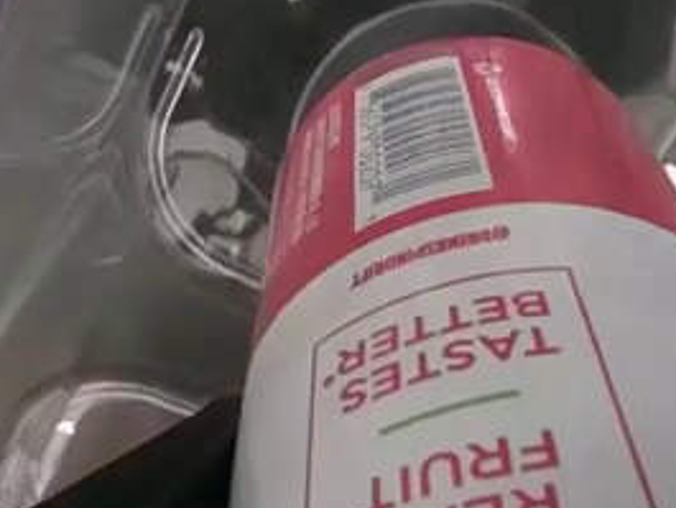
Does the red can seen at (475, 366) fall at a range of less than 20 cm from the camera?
yes
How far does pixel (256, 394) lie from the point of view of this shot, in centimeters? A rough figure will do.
Roughly 8 cm.
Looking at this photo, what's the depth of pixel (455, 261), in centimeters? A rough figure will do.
About 7 cm.
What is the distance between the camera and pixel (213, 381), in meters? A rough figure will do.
Estimated at 0.17 m.
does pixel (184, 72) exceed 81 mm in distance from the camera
yes
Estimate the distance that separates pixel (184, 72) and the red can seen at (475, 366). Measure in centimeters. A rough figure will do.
Roughly 9 cm in a straight line.
